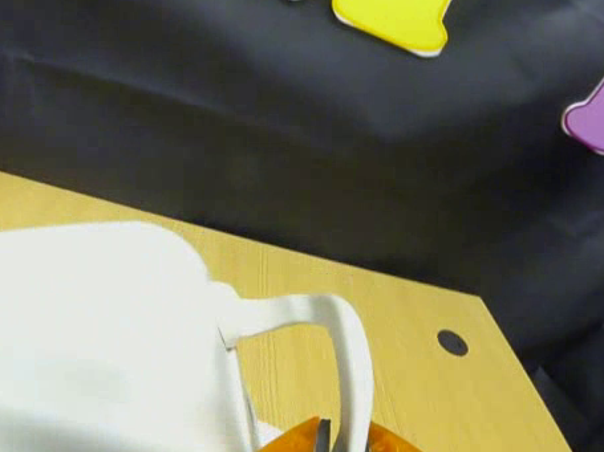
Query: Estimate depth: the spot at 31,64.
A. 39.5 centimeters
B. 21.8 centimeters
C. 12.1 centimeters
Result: A.
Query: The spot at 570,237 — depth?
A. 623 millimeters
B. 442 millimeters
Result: A.
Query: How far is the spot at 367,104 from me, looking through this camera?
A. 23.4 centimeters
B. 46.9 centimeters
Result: B.
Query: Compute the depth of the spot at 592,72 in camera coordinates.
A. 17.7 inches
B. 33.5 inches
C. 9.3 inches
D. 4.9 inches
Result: A.
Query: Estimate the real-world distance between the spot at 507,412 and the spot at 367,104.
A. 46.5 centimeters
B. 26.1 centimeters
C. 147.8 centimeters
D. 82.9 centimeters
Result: A.
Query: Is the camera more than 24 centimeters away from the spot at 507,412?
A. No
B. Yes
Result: B.
